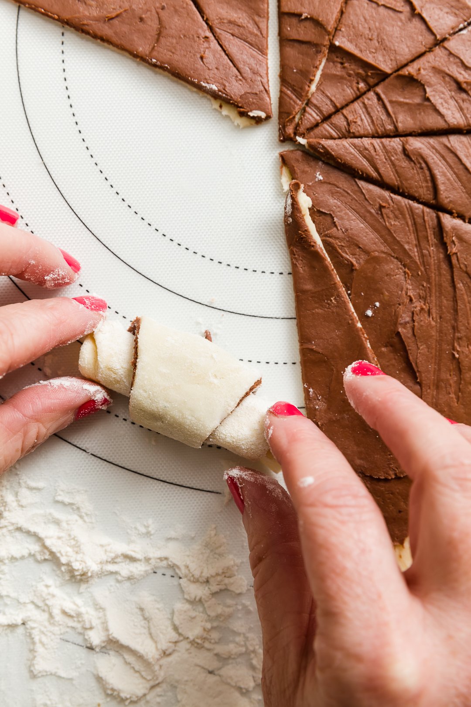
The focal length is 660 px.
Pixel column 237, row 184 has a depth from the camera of 20cm.
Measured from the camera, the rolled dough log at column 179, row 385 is 18cm away.
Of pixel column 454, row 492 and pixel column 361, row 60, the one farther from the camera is pixel column 361, row 60.
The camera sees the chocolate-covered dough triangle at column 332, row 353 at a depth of 19cm.
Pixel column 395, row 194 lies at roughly 19cm from the camera.
